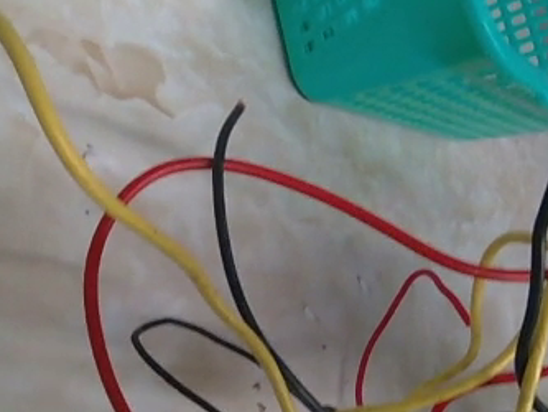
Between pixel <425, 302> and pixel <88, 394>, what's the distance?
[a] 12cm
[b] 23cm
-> b
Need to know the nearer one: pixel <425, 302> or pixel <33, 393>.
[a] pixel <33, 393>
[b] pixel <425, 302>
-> a
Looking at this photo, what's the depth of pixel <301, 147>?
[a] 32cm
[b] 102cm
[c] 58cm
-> a
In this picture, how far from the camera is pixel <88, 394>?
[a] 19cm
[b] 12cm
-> a
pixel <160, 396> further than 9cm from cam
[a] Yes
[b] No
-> a
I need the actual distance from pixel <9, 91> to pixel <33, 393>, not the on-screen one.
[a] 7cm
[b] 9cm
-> b
